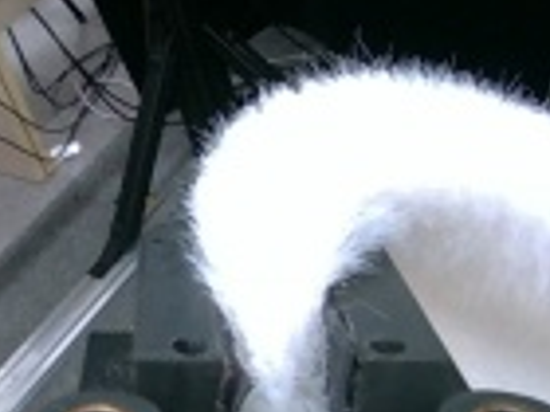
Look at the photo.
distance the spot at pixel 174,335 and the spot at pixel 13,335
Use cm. About 140.8 cm, straight-line.
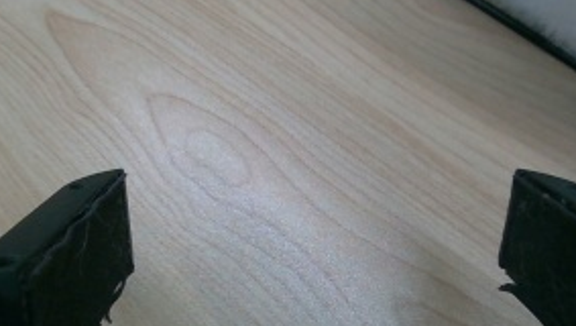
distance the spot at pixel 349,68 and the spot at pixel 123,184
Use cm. About 9.1 cm, straight-line.
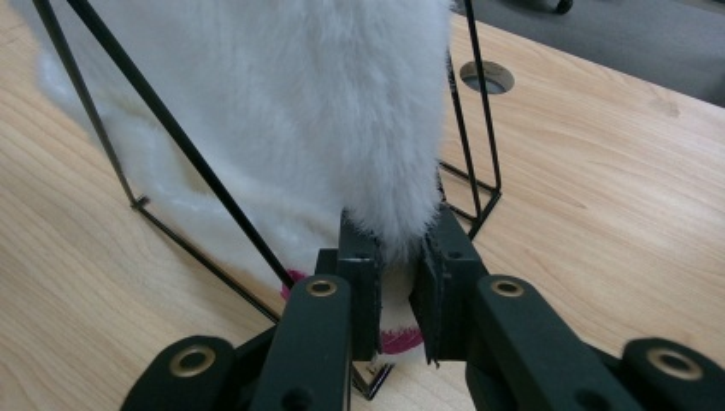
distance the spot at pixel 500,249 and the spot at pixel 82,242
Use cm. About 26.1 cm, straight-line.
